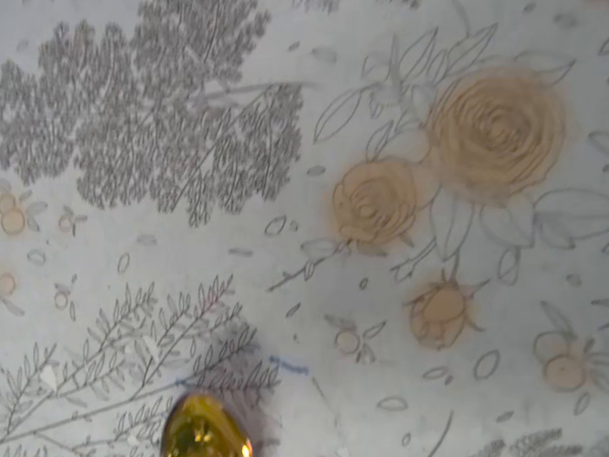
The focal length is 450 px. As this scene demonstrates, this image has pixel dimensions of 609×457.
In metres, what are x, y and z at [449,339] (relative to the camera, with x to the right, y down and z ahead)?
(0.045, 0.033, 0.147)

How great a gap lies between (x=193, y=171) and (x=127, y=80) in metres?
0.043

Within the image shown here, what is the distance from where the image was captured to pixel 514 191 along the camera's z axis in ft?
0.495

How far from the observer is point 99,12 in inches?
6.92

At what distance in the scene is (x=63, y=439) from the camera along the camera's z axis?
15.6 cm

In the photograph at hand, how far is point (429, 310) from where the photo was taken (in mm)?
149

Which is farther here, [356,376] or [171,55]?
[171,55]

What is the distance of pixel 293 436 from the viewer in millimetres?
147

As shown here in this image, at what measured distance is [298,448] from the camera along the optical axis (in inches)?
5.78

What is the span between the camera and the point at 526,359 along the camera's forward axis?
0.144 meters

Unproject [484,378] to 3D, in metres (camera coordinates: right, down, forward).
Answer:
(0.055, 0.044, 0.144)

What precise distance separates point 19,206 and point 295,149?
11.3 centimetres

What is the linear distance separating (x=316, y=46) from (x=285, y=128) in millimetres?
28

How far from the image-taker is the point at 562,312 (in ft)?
0.475

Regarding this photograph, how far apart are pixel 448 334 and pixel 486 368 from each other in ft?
0.047

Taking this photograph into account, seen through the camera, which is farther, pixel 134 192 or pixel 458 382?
pixel 134 192

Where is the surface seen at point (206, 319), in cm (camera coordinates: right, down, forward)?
(-3.5, 3.1, 15.6)

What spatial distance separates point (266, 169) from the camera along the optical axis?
6.31 inches

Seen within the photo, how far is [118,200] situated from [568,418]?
16.4 cm

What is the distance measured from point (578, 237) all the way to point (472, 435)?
64 millimetres
